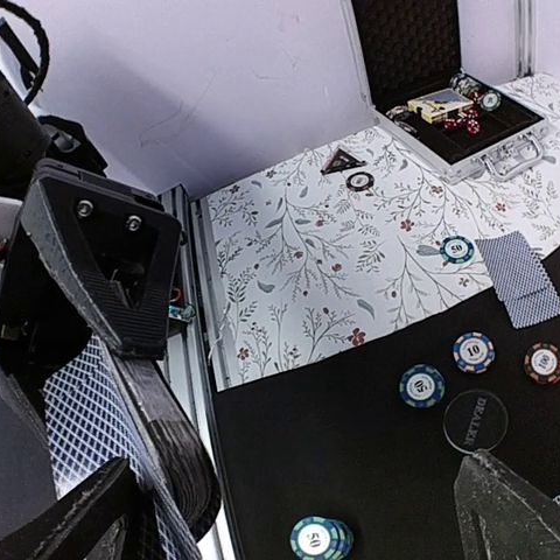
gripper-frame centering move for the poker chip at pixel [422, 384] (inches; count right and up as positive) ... (+5, -6)
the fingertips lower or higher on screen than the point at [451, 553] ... higher
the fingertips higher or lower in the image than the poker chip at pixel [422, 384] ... lower
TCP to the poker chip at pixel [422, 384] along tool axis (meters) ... 0.21
